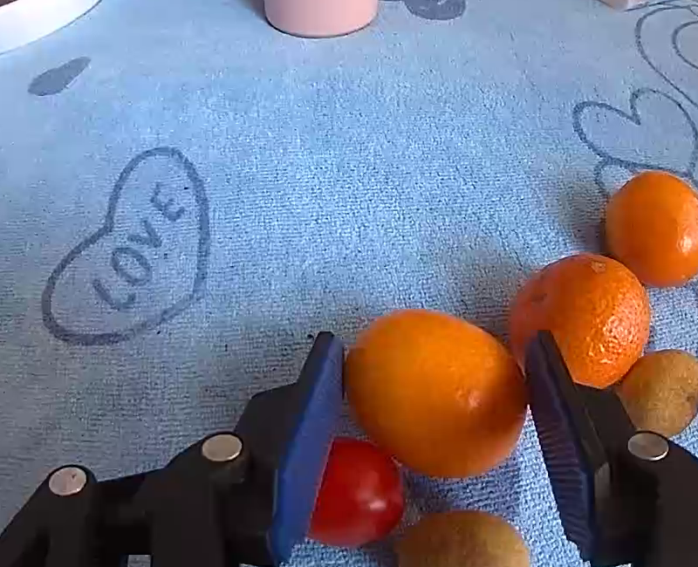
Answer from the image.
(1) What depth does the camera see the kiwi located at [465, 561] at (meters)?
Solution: Its depth is about 0.099 m.
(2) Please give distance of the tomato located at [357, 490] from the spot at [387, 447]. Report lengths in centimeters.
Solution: 1.3 cm
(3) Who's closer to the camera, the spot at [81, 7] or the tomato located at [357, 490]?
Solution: The nearer one is the tomato located at [357, 490].
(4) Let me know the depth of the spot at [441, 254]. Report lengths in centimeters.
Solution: It's roughly 17.5 cm from the lens.
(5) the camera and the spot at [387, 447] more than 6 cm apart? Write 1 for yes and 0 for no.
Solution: 1
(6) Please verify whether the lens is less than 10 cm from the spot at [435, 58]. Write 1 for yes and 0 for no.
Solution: 0
